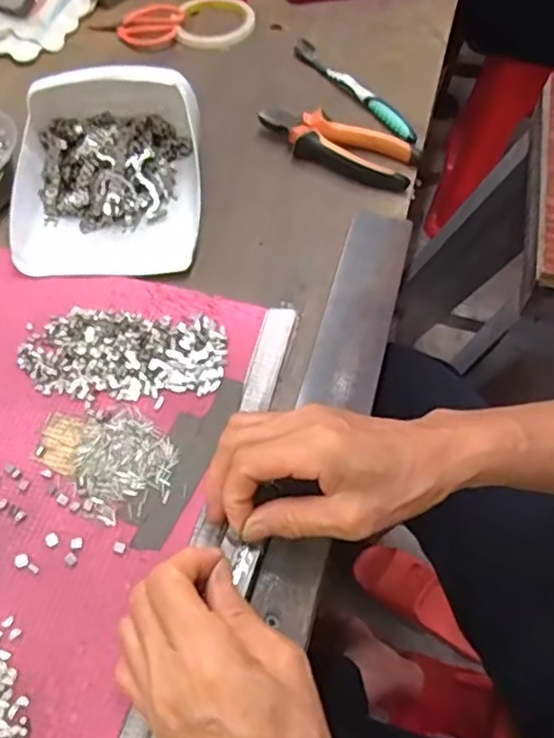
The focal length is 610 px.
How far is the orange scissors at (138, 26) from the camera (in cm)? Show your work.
Opposite edges: (94, 30), (173, 4)
Physical size across the line of sight ≈ 9.6 cm
Size in the image = √((173 - 94)² + (30 - 4)²) = 83 px
Distance from the camera = focal length × physical size / size in the image = 610 × 9.6 / 83 = 70.6 cm
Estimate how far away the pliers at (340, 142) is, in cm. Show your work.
Opposite edges: (259, 113), (409, 165)
Physical size across the line of sight ≈ 14.6 cm
Size in the image = √((409 - 259)² + (165 - 113)²) = 159 px
Distance from the camera = focal length × physical size / size in the image = 610 × 14.6 / 159 = 56.0 cm
